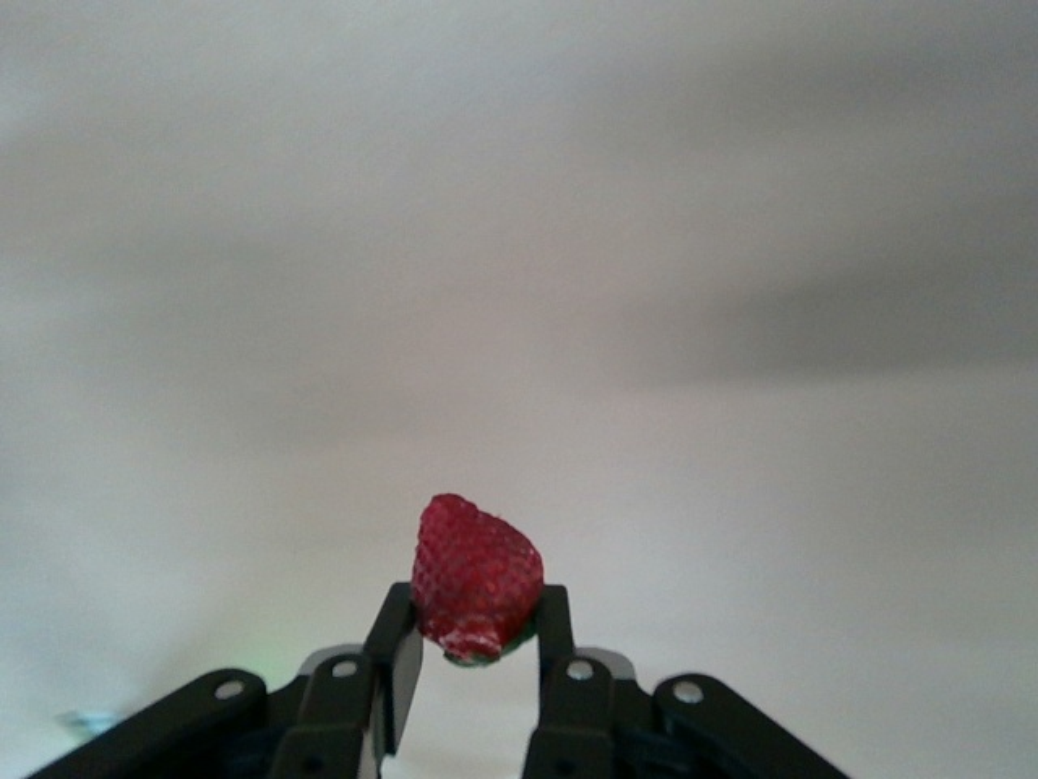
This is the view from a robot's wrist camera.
* **the red strawberry grasp width (centimetres):** 3
